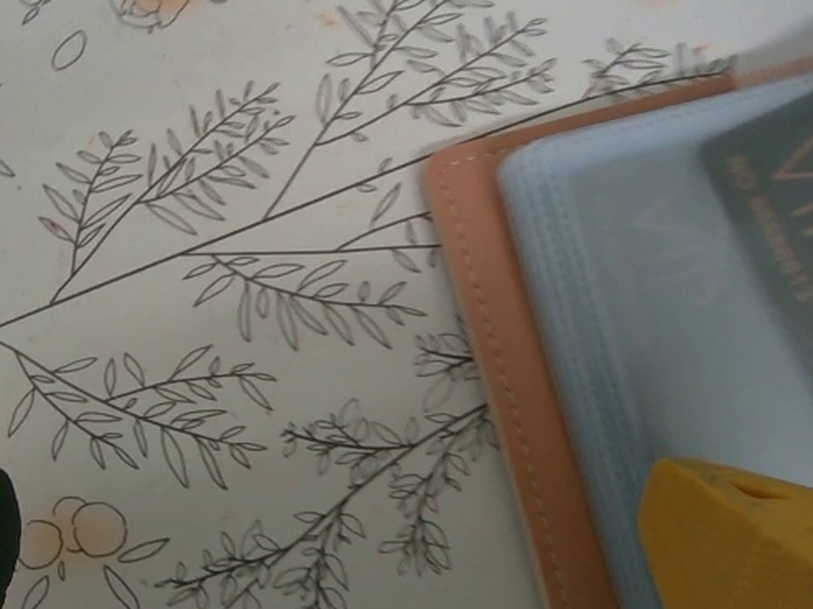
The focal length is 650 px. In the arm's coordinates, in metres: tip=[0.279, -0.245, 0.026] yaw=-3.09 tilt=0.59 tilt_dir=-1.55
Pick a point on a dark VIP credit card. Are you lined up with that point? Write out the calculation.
Dark VIP credit card: pixel (775, 168)
Spot straight below the gripper: (325, 474)
Gap right in the image ≈ 0.075 m
Gap up in the image ≈ 0.049 m
Image right, in the arm's axes = (cos(yaw), sin(yaw)) = (cos(-3.09), sin(-3.09)) = (-0.999, -0.052)
Image up, in the arm's axes = (-sin(yaw), cos(yaw)) = (0.052, -0.999)
Move = gap right * image right + gap up * image up = 0.075 * (-0.999, -0.052) + 0.049 * (0.052, -0.999) = (-0.072, -0.053) m
Goal = tip + move = (0.279, -0.245) + (-0.072, -0.053) = (0.207, -0.298) m
Length of the move = sqrt((-0.072)^2 + (-0.053)^2) = 0.089 m
Lined up (within 0.02 m)? 0.089 >= 0.02, so no
